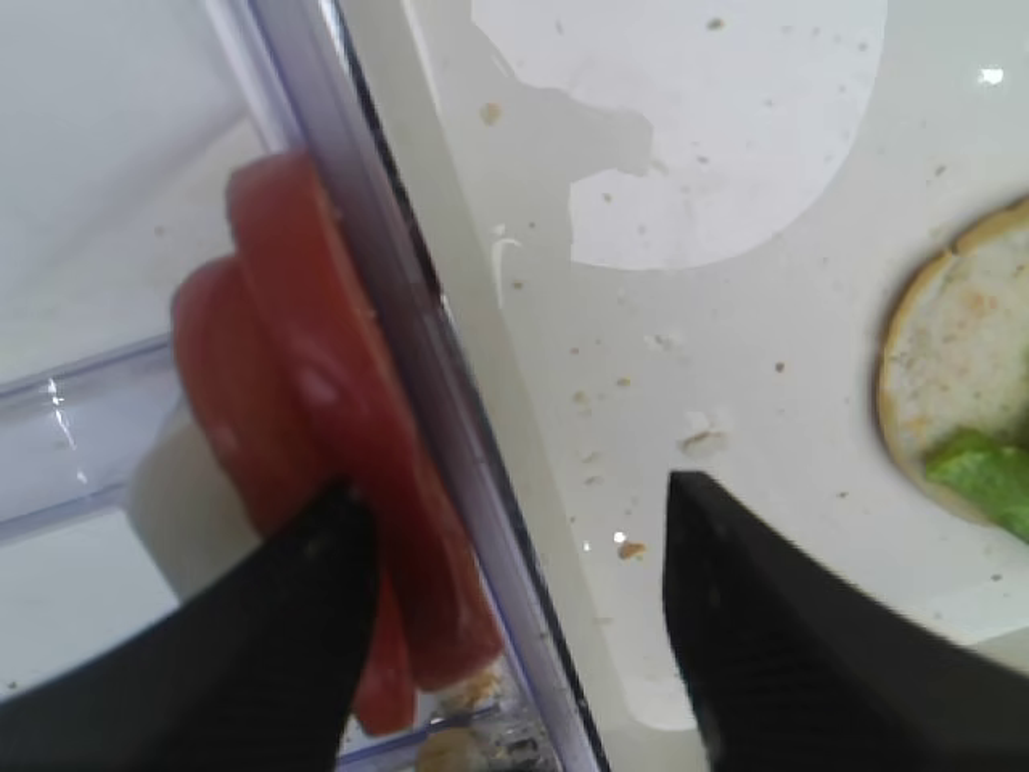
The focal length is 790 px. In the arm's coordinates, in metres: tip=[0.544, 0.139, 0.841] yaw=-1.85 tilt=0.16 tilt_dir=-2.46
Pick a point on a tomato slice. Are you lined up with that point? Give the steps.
Tomato slice: at (315, 312)
Where the gripper would land: (484, 361)
Offset right in the image ≈ -0.027 m
Offset up in the image ≈ 0.037 m
Image right, in the arm's axes = (cos(yaw), sin(yaw)) = (cos(-1.85), sin(-1.85)) = (-0.276, -0.961)
Image up, in the arm's axes = (-sin(yaw), cos(yaw)) = (0.961, -0.276)
Move = offset right · image right + offset up · image up = -0.027 · (-0.276, -0.961) + 0.037 · (0.961, -0.276) = (0.043, 0.016) m
Goal = tip + move = (0.544, 0.139) + (0.043, 0.016) = (0.587, 0.155) m
Length of the move = √(0.043² + 0.016²) = 0.046 m
Lined up (within 0.02 m)? 0.046 ≥ 0.02, so no
